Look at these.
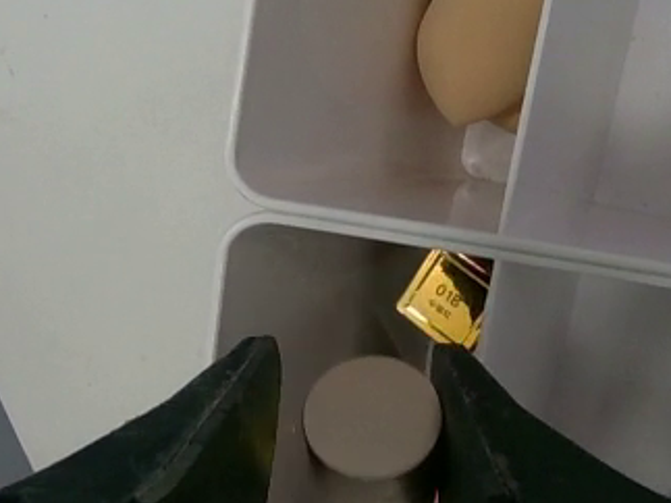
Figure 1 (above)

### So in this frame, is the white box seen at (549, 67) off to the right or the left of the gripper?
right

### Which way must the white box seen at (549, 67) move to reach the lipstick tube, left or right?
left

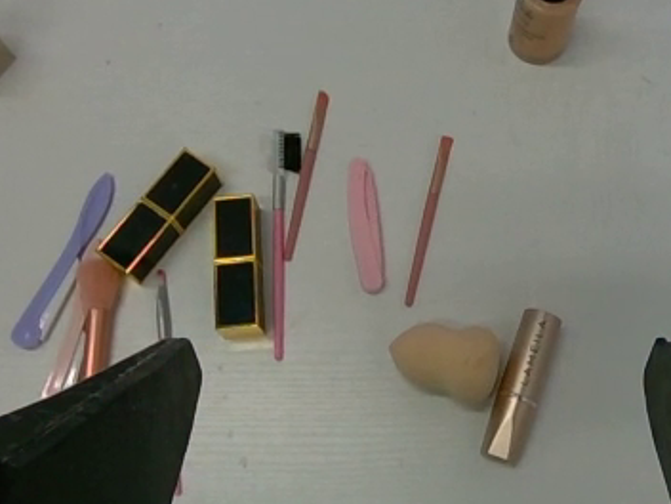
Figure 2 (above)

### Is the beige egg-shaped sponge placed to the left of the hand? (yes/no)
no

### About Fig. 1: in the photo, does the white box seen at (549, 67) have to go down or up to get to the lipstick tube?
down

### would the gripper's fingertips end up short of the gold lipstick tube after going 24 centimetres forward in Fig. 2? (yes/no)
no

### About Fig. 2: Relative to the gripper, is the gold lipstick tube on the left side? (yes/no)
no

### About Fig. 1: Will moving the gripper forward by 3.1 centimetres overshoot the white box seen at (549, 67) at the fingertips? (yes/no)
no

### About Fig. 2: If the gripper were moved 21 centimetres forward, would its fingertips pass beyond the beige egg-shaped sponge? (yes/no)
yes

